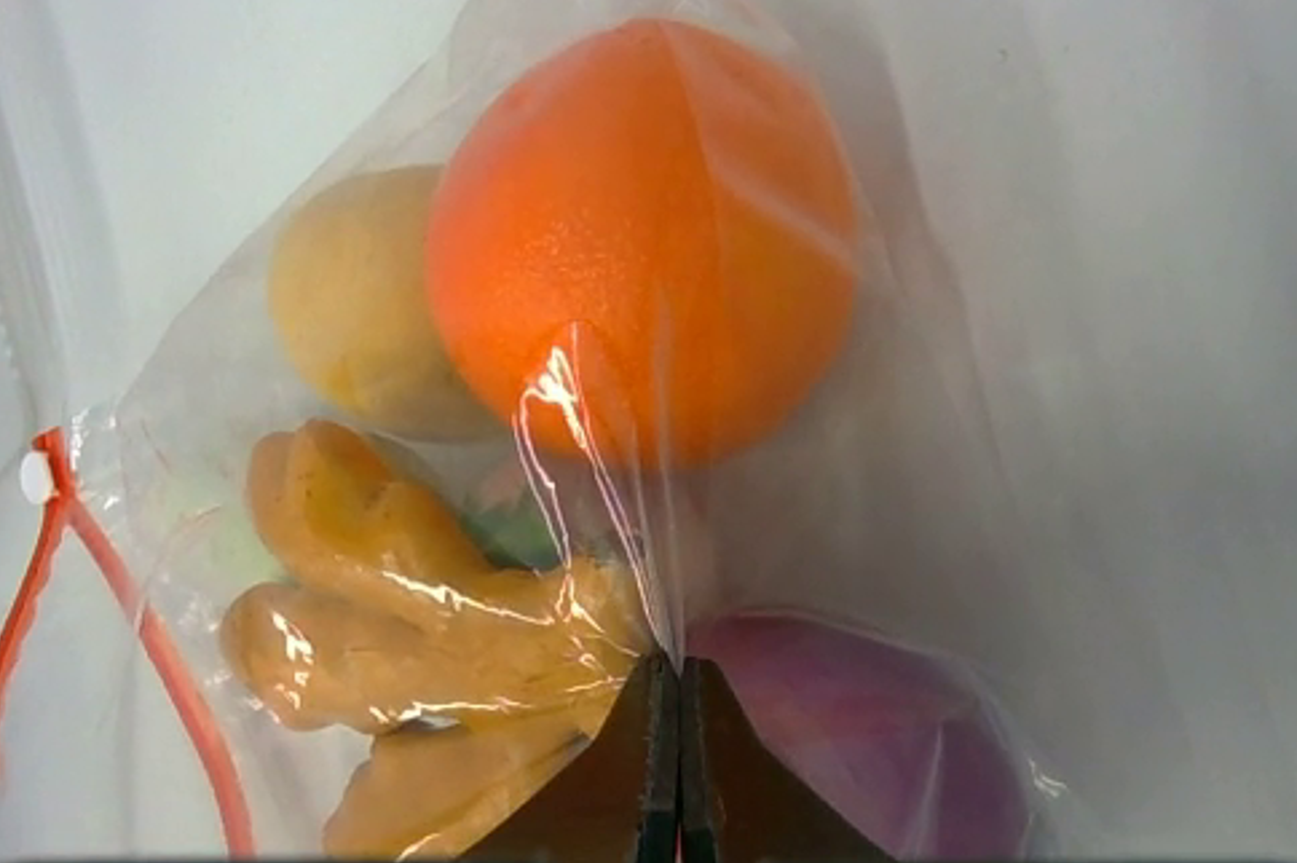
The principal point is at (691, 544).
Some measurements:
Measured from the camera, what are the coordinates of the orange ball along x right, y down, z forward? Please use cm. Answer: (-0.7, -4.5, 15.3)
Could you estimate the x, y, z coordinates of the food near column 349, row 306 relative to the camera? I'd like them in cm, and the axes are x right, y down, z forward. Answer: (-6.7, -4.7, 20.5)
